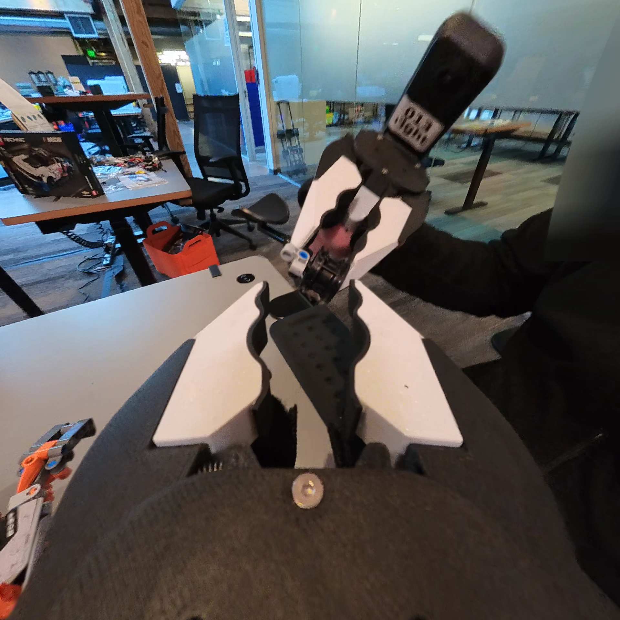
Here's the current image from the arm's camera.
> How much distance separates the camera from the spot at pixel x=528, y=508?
approximately 50mm
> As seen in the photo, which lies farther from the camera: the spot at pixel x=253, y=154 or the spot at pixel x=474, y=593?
the spot at pixel x=253, y=154
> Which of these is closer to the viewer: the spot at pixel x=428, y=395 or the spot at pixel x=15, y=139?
the spot at pixel x=428, y=395
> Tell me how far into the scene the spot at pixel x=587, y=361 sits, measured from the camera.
approximately 248mm
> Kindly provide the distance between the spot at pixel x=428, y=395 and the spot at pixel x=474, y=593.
approximately 39mm
